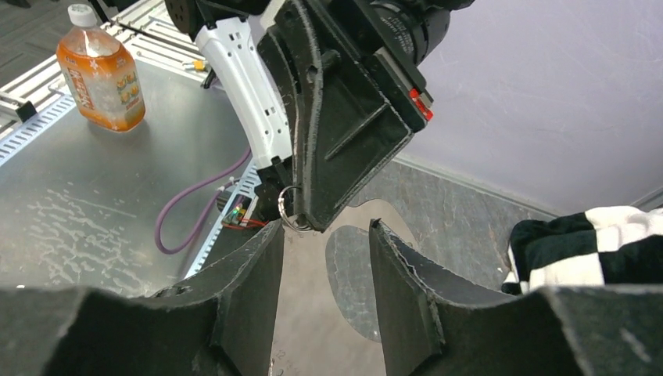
The estimated depth of point column 542, row 332 from the camera is 33 mm.
Straight-line distance, point column 111, row 102 to point column 542, row 332: 649 mm.
Measured in 3D, the distance from point column 595, row 110 to point column 595, row 150 is 98 mm.
The scene depth at point column 546, row 279 is 549 mm.
Along the camera's viewing axis, point column 639, row 172 is 706 mm out.
The depth of point column 595, row 150 is 691 mm.
The distance between the lens and point column 595, row 110 is 635 mm.
The picture puts point column 442, row 70 at a depth of 651 mm.
